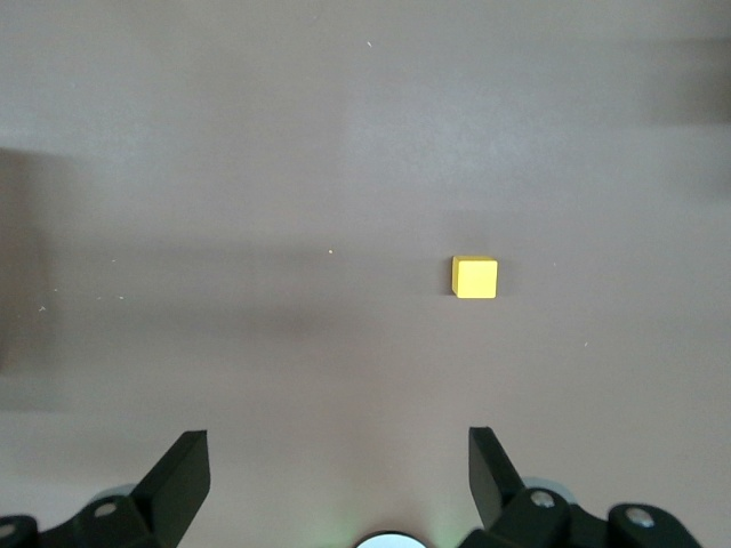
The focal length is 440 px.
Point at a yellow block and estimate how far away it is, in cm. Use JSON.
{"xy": [473, 273], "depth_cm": 56.8}
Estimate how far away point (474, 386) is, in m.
0.650
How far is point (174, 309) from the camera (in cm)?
64.1
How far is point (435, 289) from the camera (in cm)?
62.2
